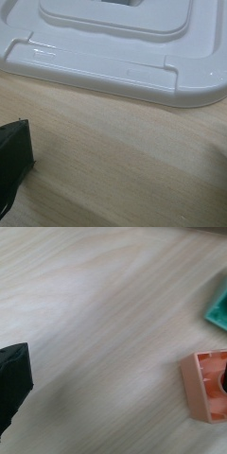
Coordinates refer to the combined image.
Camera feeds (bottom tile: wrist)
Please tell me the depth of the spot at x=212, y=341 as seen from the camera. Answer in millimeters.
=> 123 millimeters.
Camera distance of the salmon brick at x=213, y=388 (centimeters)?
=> 9.2 centimeters.
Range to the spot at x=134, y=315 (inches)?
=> 5.0 inches.
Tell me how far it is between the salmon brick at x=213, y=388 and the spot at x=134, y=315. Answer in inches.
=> 2.3 inches.
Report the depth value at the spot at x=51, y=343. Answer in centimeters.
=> 11.9 centimeters.
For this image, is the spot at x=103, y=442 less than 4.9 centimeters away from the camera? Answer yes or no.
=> No.
